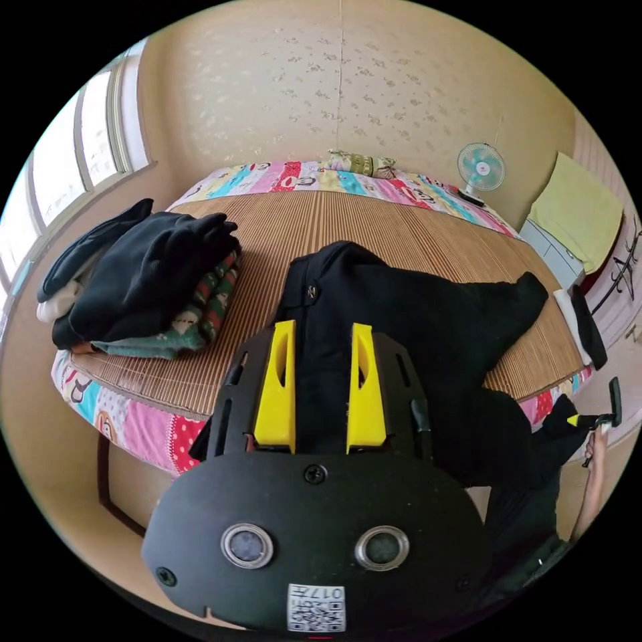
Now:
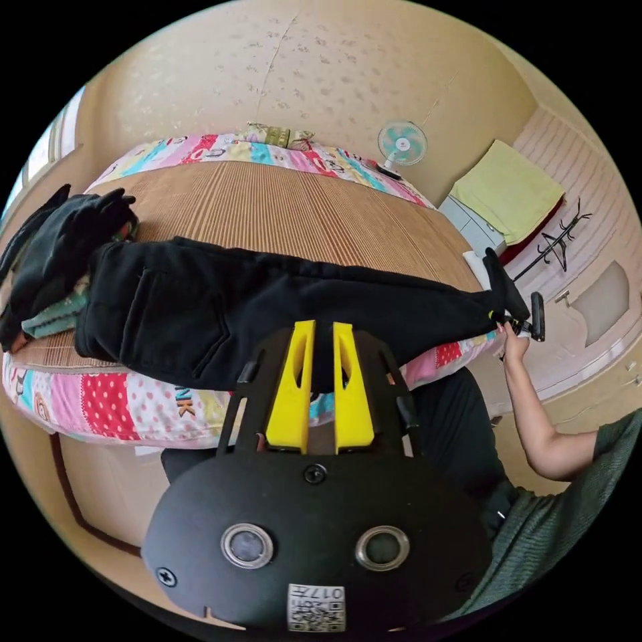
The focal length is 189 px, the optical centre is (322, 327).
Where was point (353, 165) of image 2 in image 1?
[438, 193]
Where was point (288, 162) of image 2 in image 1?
[379, 192]
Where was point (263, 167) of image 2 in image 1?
[359, 199]
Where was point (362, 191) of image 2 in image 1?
[458, 225]
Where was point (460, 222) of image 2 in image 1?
[542, 250]
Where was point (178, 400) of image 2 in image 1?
hidden
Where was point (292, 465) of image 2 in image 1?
on the gripper
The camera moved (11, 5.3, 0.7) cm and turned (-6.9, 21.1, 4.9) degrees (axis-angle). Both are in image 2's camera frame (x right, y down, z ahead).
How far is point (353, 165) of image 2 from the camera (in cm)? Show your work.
In image 1: (438, 193)
Lens distortion: too large to triangulate
Estimated depth ≈ 97.4 cm
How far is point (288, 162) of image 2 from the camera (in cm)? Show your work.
In image 1: (379, 192)
Lens distortion: too large to triangulate
Estimated depth ≈ 72.3 cm
